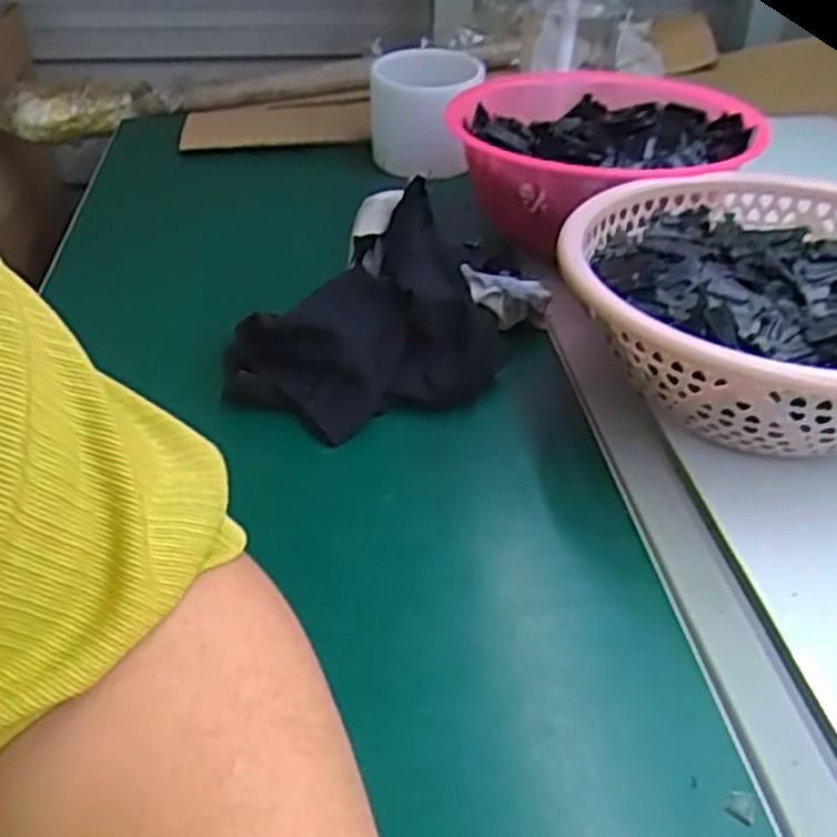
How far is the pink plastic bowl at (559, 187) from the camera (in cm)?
56.7
